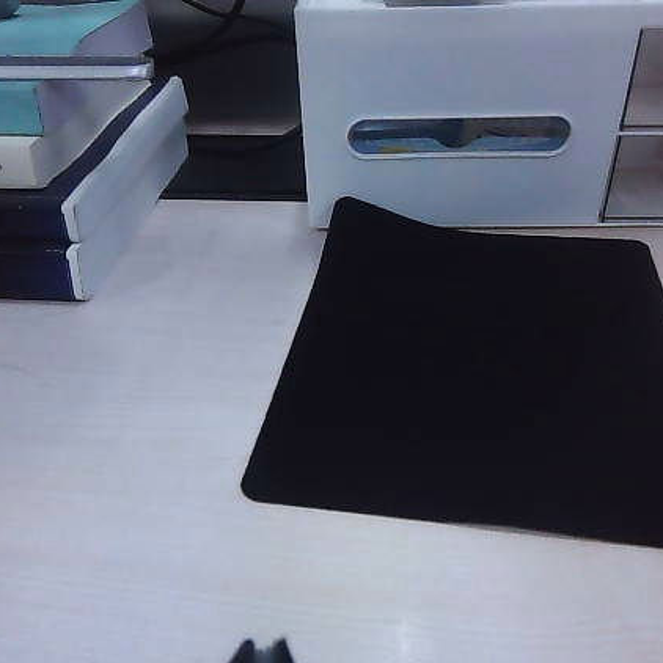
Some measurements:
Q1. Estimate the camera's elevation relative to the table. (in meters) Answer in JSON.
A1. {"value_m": 0.205}

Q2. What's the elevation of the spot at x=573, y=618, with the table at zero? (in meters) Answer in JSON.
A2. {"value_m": 0.000}

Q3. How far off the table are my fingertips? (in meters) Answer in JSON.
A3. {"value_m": 0.116}

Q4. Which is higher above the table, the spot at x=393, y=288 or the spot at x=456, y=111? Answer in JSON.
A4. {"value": "spot at x=456, y=111"}

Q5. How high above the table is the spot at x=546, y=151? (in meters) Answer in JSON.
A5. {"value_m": 0.049}

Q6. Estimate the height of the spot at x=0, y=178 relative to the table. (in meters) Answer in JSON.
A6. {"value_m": 0.053}

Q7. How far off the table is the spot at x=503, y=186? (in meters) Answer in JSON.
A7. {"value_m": 0.029}

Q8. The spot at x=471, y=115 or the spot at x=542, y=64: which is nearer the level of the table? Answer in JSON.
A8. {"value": "spot at x=471, y=115"}

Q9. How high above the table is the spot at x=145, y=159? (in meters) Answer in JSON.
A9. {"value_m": 0.029}

